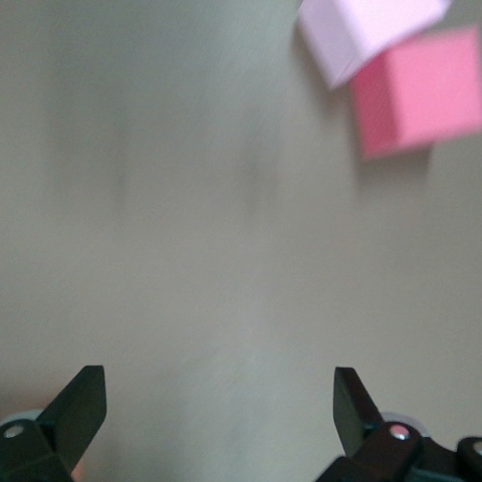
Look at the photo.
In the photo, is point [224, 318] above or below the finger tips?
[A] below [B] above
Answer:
B
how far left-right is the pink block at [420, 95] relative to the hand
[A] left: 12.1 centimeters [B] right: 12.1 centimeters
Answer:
B
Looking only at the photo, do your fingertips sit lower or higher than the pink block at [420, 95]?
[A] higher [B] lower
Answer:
B
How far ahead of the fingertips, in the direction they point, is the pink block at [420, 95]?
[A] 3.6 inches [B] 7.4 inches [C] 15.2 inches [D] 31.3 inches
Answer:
A
